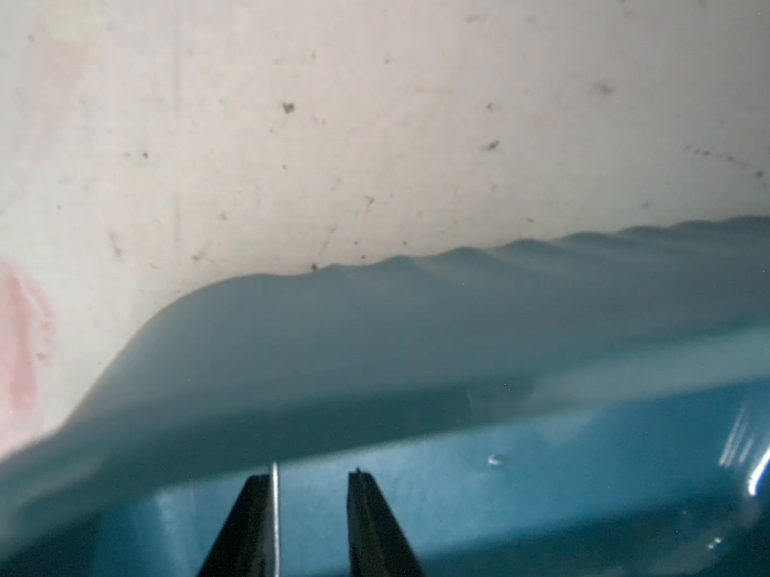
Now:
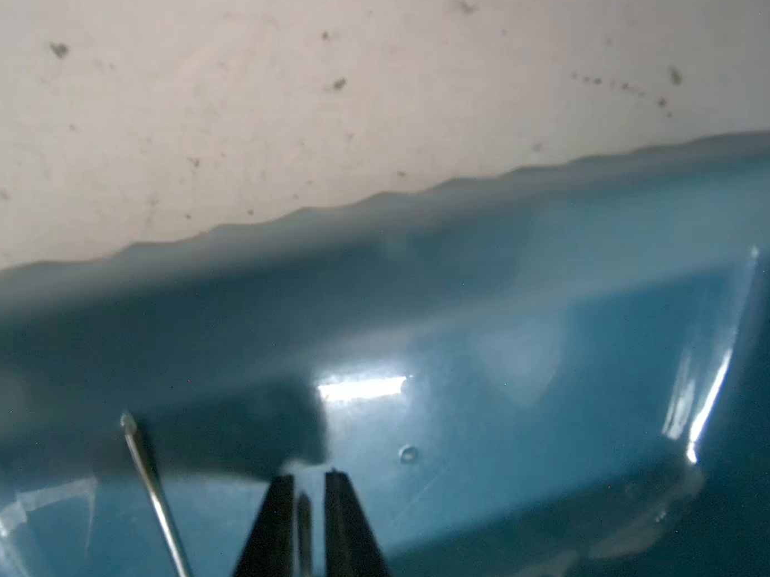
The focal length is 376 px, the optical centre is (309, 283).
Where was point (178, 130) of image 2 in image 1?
[362, 174]
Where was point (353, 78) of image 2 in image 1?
[505, 141]
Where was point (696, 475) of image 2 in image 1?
[752, 508]
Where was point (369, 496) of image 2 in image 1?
[454, 494]
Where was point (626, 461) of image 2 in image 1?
[685, 490]
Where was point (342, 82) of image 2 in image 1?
[496, 143]
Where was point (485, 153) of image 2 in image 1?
[602, 207]
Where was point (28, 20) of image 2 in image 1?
[271, 84]
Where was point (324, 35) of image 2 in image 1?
[488, 106]
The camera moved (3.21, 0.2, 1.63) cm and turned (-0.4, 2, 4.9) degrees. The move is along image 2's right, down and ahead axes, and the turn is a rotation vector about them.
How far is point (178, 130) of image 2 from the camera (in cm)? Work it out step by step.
In image 1: (362, 174)
Lens distortion: small, but non-square pixels can throw off triangulation
Depth ≈ 7.1 cm
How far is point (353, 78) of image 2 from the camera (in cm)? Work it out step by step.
In image 1: (505, 141)
Lens distortion: small, but non-square pixels can throw off triangulation
Depth ≈ 7.5 cm
